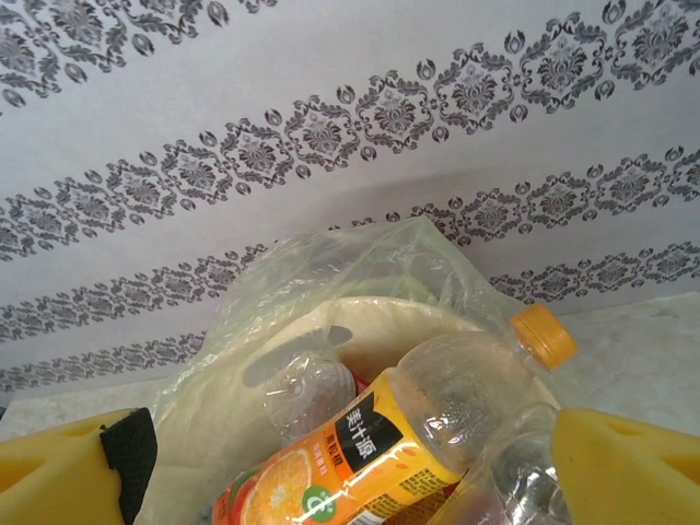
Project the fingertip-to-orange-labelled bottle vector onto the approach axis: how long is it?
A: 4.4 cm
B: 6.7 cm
B

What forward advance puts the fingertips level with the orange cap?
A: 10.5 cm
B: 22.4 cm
A

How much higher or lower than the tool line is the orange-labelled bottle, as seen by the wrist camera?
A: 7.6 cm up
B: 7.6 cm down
B

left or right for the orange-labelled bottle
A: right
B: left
A

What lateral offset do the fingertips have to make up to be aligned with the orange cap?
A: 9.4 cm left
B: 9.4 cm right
B

